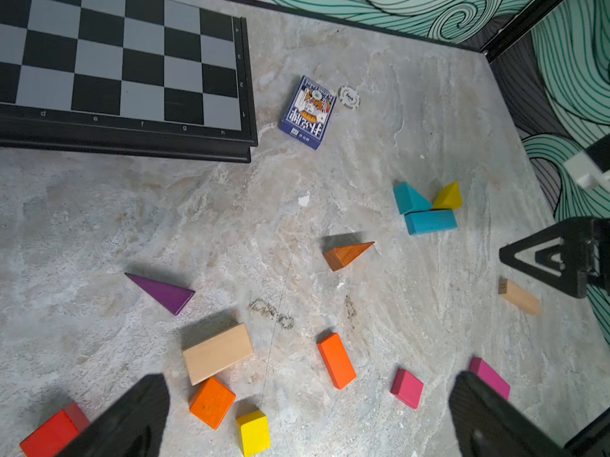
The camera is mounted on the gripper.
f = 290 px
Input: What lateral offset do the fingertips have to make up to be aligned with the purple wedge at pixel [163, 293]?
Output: Close to 130 mm to the left.
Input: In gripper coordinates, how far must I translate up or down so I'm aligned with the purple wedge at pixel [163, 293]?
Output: You'd move 90 mm down.
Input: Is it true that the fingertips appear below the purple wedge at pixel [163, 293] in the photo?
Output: Yes.
